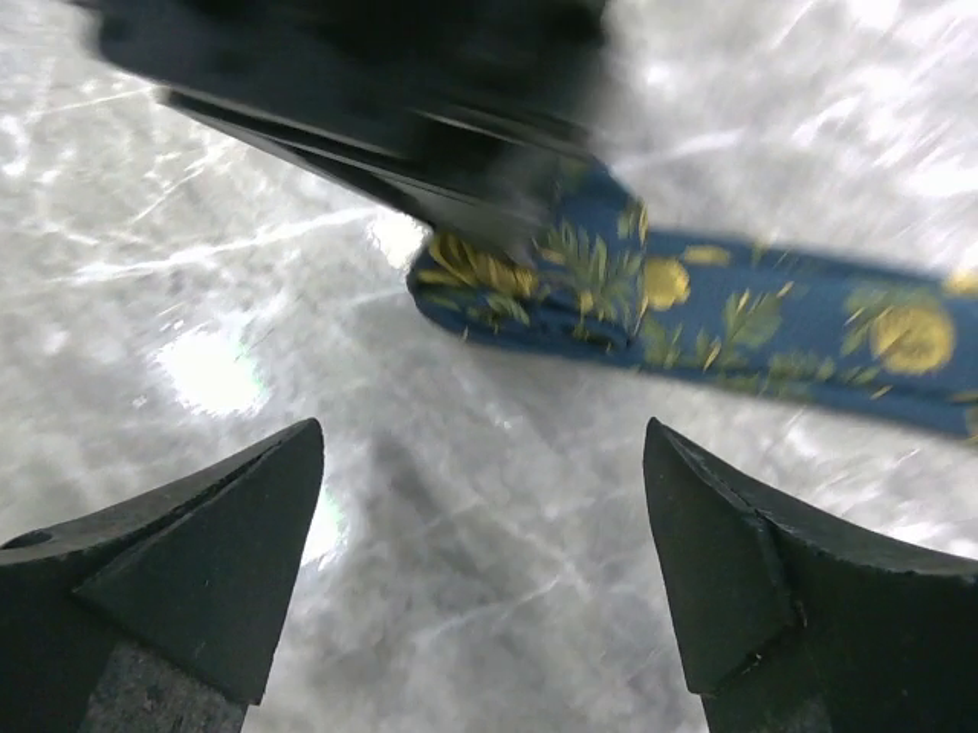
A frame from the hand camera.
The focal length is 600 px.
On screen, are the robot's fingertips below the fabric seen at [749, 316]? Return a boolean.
true
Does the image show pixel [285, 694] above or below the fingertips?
below
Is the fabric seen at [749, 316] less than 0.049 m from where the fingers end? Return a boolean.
false
